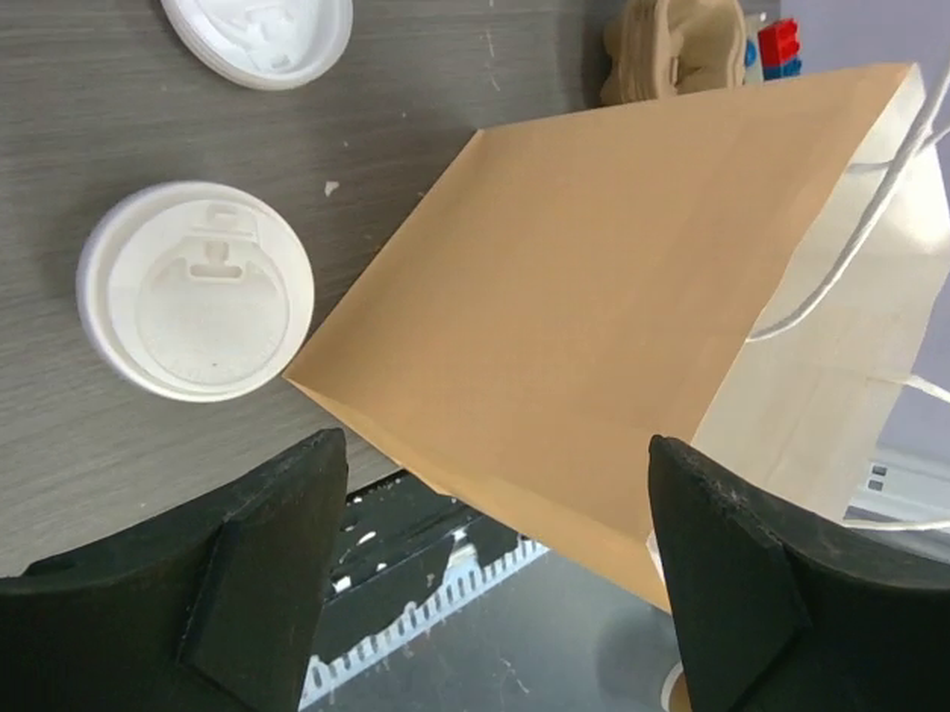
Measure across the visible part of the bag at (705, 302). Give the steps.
True span: about 29.7 cm
Edge pixels: (481, 131), (878, 435)
Span in the image = sqrt((878 - 481)^2 + (435 - 131)^2) = 500 px
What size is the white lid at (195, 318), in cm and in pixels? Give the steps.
True span: about 8.6 cm
Edge pixels: (195, 182), (195, 400)
Span in the image = 400 - 182 = 218 px
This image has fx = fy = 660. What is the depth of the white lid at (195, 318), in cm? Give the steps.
Distance from the camera = focal length * true span / span in the image = 660 * 8.6 / 218 = 26.0 cm
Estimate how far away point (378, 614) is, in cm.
45.9
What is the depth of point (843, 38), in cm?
63.7
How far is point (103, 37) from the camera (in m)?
0.301
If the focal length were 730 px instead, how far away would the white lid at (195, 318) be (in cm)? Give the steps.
Distance from the camera = focal length * true span / span in the image = 730 * 8.6 / 218 = 28.8 cm
